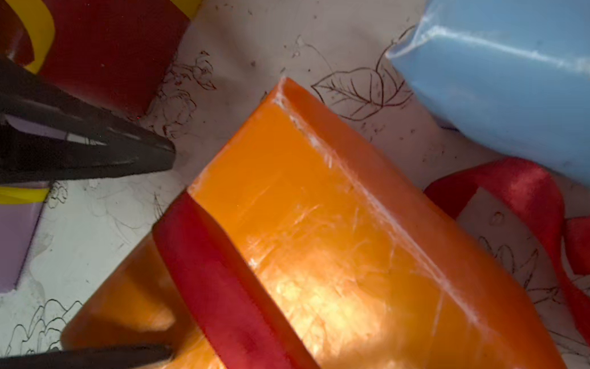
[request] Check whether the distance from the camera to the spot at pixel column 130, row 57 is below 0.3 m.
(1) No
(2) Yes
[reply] (2) Yes
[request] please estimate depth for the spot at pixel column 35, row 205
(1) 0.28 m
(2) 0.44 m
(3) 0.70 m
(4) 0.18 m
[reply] (1) 0.28 m
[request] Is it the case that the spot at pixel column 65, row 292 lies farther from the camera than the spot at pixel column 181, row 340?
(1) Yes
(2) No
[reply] (1) Yes
